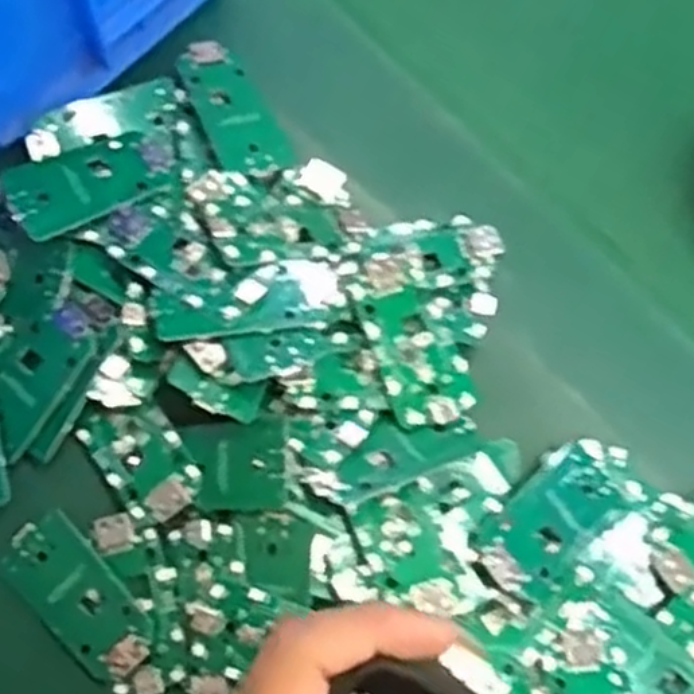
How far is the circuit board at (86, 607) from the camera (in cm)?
36.0
